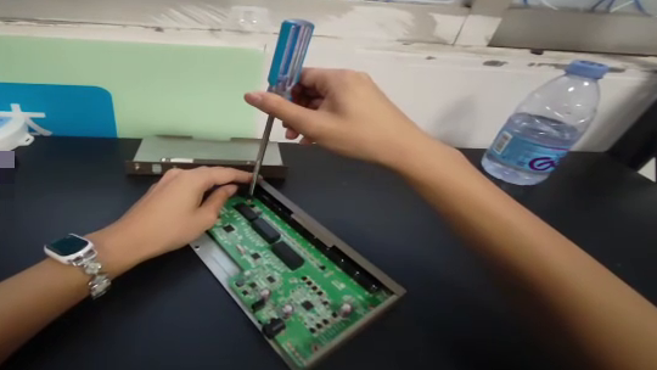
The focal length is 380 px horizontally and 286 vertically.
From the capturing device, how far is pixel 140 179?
1.342 feet

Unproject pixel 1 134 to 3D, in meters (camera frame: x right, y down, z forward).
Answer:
(-0.370, -0.068, 0.370)

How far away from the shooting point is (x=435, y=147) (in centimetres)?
26.6

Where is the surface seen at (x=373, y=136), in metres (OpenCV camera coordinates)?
(0.029, -0.044, 0.261)

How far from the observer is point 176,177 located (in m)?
0.314

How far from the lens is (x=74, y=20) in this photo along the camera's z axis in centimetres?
37.8

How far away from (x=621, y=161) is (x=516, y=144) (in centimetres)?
26.3

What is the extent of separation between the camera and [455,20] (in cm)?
50.7

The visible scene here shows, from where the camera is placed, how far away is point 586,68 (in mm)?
431

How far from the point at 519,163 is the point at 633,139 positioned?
0.864 feet

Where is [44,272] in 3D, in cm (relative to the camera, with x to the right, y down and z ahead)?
(-18.1, 7.5, 24.1)

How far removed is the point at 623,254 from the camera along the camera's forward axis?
2.137 ft

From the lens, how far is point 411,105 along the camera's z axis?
53.6 centimetres

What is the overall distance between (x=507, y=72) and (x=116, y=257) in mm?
519

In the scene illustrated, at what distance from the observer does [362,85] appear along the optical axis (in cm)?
26.5
